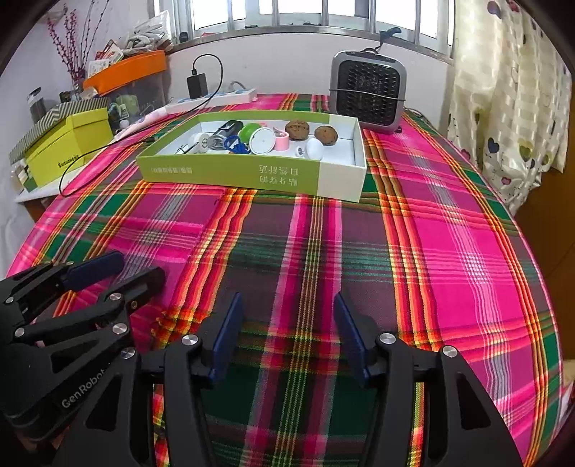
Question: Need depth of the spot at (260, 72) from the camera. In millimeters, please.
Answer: That's 513 millimeters.

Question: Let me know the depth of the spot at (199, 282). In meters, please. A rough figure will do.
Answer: The depth is 0.13 meters.

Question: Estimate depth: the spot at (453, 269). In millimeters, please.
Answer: It's about 133 millimeters away.

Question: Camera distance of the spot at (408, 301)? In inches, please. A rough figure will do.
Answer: I'd estimate 5 inches.

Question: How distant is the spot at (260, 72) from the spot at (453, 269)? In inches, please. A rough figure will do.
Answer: roughly 27 inches

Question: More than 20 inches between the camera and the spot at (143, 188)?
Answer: nope

